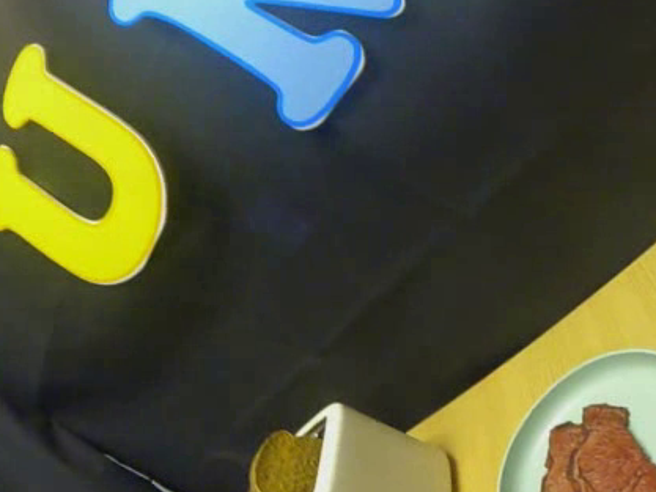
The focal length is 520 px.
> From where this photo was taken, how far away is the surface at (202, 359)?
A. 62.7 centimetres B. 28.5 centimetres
A.
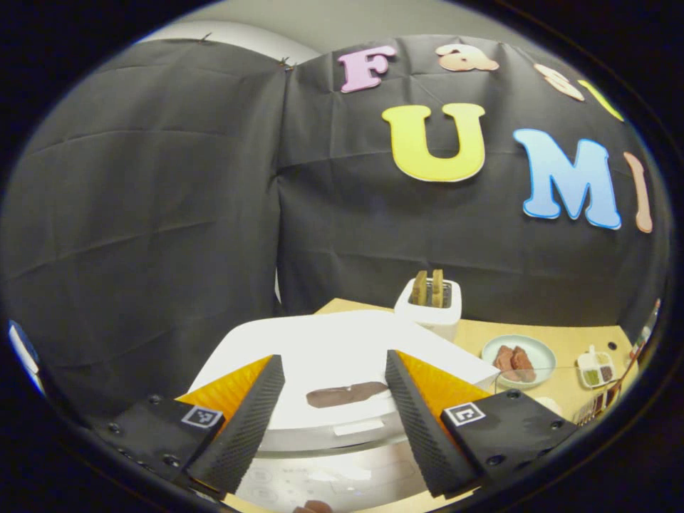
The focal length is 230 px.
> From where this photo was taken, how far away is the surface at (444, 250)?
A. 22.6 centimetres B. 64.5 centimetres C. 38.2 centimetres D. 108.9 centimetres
B.
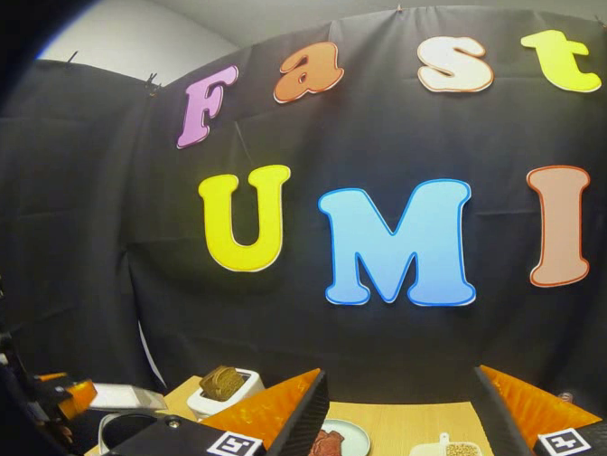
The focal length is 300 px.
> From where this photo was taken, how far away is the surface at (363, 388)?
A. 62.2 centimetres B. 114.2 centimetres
A.
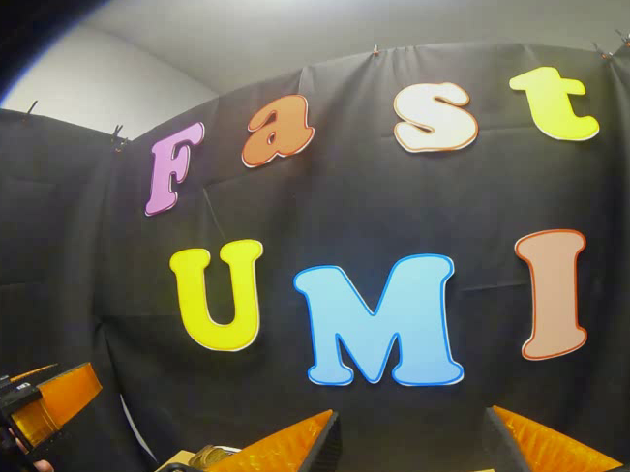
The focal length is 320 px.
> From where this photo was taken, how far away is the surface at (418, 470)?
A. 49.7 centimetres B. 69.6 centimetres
A.
